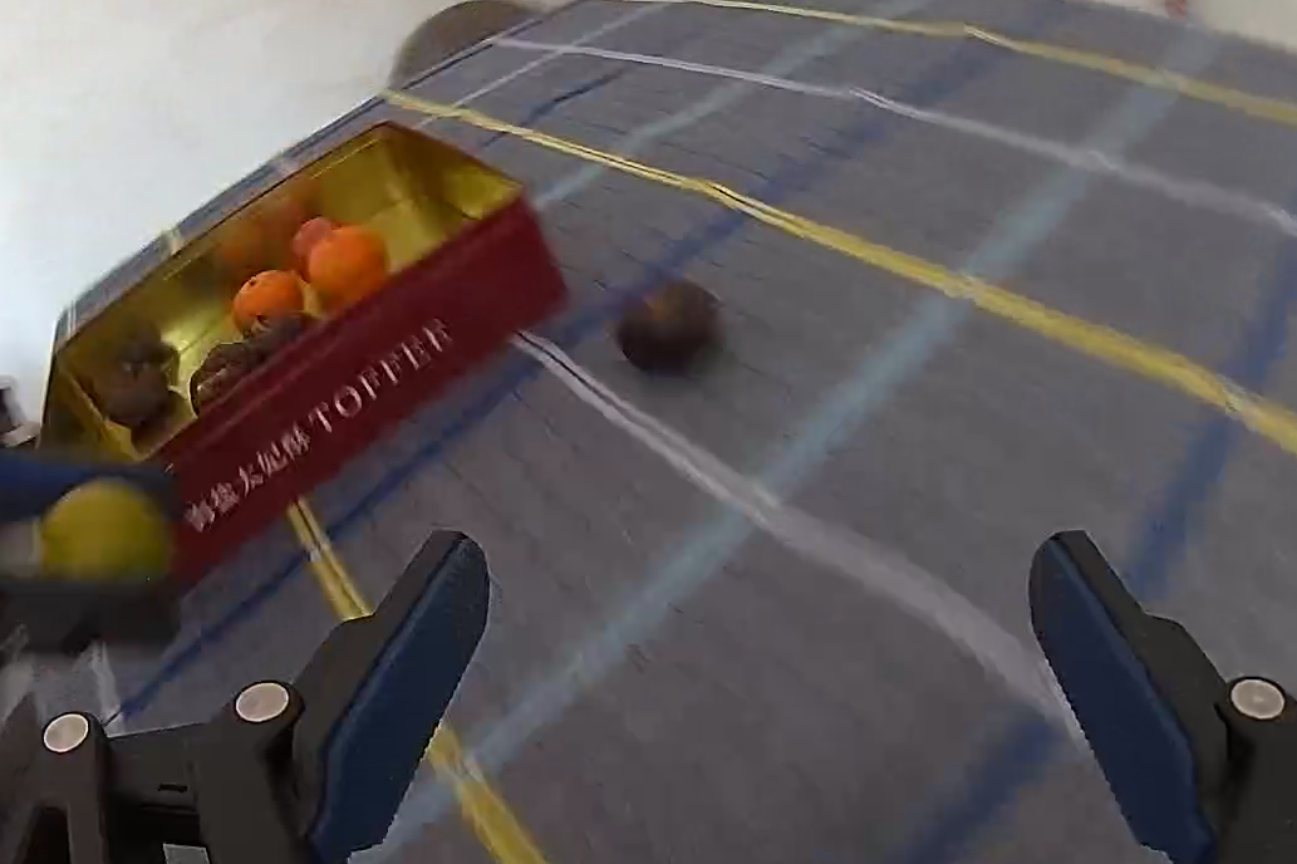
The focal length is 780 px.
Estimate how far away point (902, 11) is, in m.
0.491
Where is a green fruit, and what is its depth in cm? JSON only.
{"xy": [104, 533], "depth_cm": 11.7}
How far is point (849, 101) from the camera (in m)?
0.393
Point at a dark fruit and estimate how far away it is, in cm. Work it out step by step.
Position in the image: (669, 329)
Edge pixels: (633, 364), (706, 291)
Apparent size = sqrt((706 - 633)^2 + (364 - 291)^2) = 103 px
Actual size ≈ 3.4 cm
Depth = focal length * actual size / apparent size = 780 * 3.4 / 103 = 25.7 cm
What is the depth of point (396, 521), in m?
0.228
